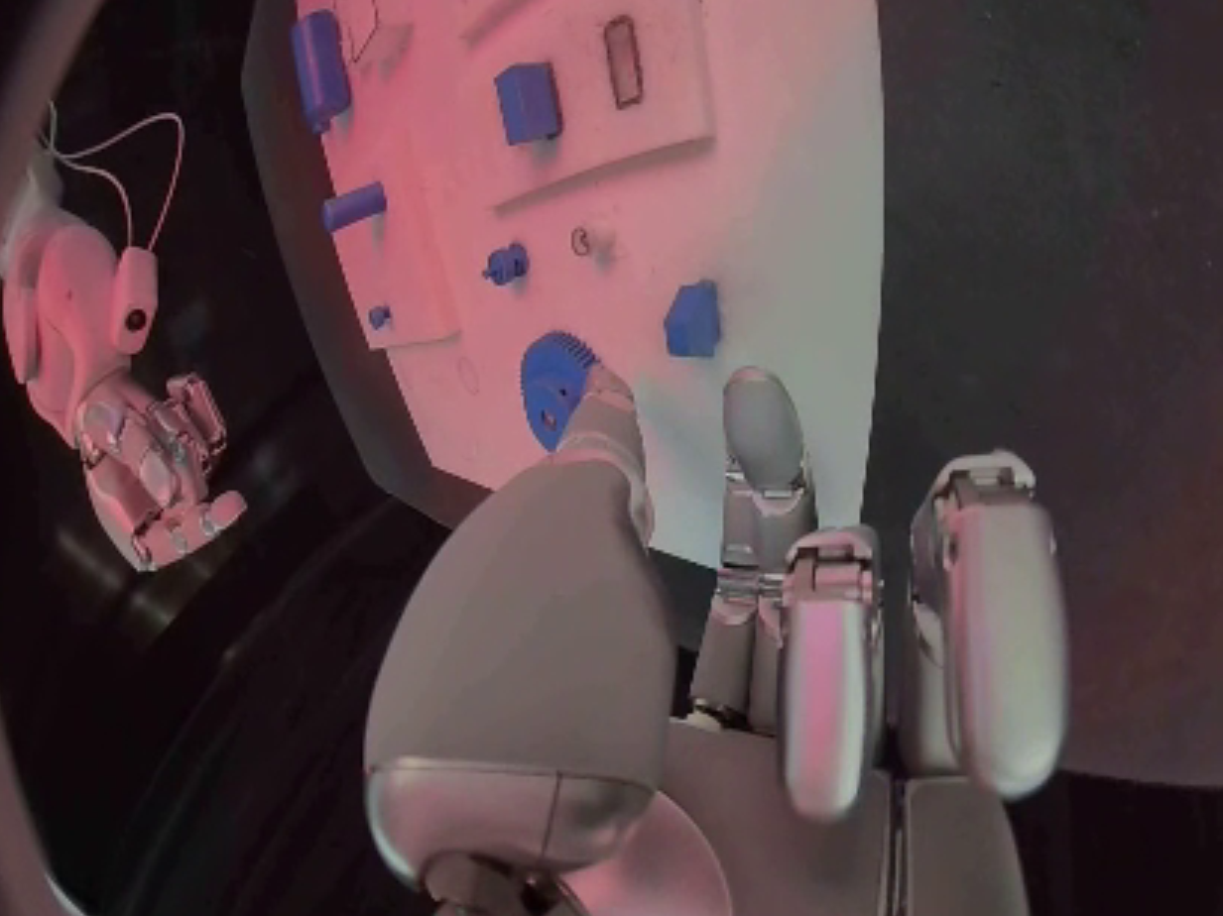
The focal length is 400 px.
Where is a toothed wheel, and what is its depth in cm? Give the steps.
Location: (557, 364)
Endpoints: (530, 421), (573, 336)
Apparent span = sqrt((573 - 530)^2 + (421 - 336)^2) = 95 px
Real span: about 4.3 cm
Distance = focal length * real span / apparent span = 400 * 4.3 / 95 = 18.1 cm
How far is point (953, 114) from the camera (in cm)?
7.3
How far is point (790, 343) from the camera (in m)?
0.13
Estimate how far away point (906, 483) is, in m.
0.13
